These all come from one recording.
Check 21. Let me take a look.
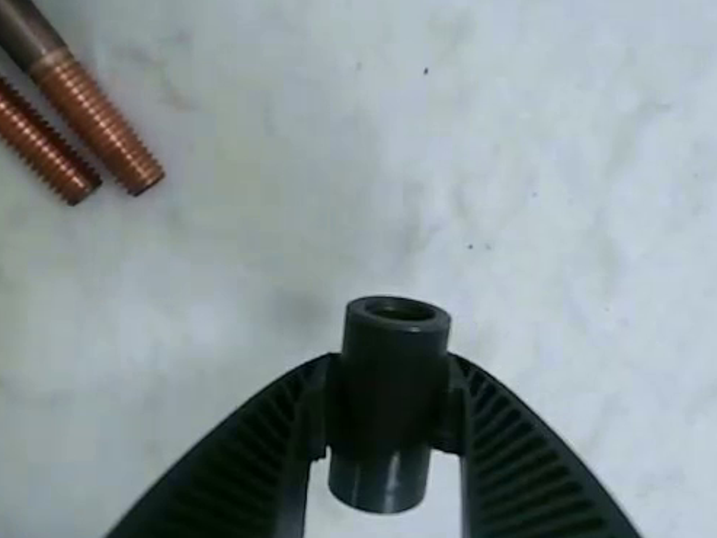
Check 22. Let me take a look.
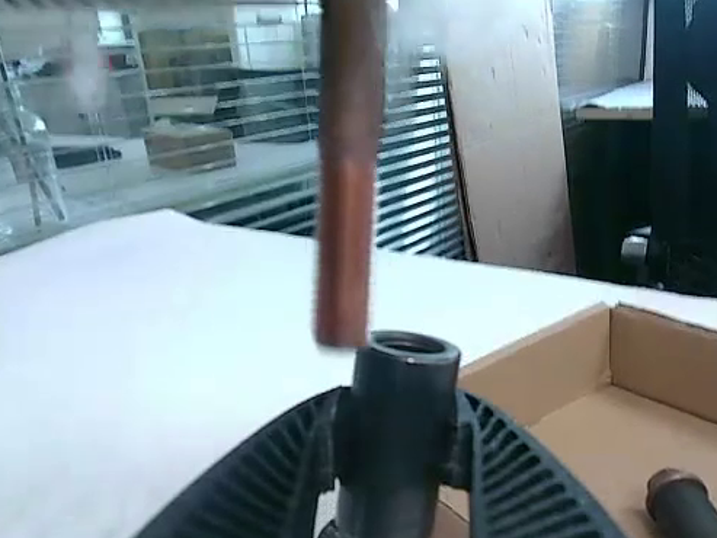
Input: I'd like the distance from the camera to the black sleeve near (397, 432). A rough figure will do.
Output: Approximately 5 in
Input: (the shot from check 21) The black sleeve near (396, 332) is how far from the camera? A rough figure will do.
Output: Approximately 5 in
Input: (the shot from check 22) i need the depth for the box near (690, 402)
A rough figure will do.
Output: Approximately 11 in
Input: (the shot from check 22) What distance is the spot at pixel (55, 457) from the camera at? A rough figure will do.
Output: Approximately 12 in
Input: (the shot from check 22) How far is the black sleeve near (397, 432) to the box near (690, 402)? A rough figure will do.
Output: Approximately 9 in
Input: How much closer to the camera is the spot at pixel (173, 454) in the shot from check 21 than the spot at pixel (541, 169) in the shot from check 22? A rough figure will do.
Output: 44 in
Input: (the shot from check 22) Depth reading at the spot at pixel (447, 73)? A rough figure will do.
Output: Approximately 41 in
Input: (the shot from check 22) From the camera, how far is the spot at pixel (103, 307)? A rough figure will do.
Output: Approximately 18 in
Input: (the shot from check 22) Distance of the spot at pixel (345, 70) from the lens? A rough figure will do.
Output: Approximately 3 in
